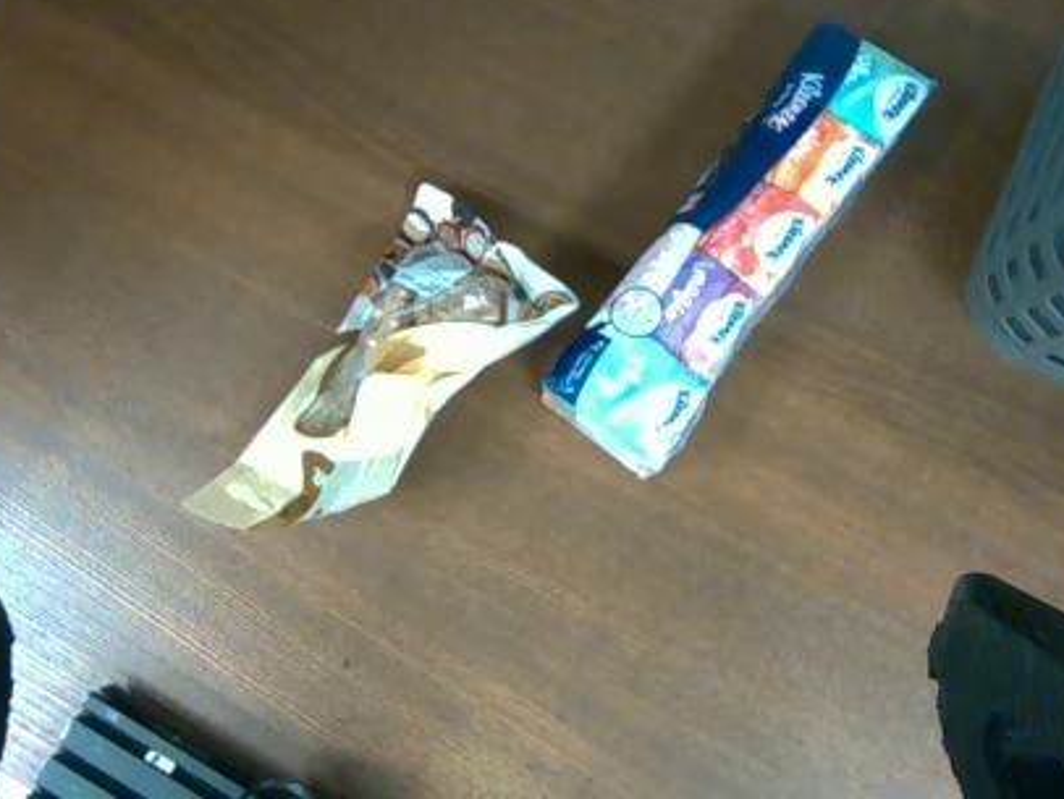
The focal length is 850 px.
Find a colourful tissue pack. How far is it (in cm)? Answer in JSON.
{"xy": [632, 375], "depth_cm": 41.9}
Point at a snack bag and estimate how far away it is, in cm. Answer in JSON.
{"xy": [459, 302], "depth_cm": 43.6}
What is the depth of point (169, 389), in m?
0.480
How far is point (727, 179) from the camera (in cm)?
45.0
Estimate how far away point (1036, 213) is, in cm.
40.7
